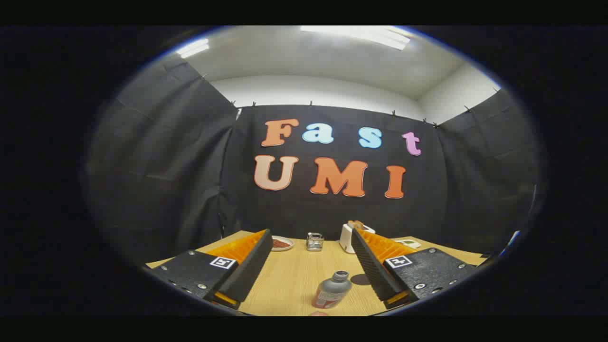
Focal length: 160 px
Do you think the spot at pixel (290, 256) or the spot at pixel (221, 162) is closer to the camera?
The spot at pixel (290, 256), it seems.
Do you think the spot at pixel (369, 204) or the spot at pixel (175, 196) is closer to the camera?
The spot at pixel (175, 196), it seems.
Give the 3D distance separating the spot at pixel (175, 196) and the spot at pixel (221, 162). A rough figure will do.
Around 0.48 m, point to point.
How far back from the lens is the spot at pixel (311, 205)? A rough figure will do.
Close to 1.02 m.
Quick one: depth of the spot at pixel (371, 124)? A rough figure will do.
Approximately 1.11 m.
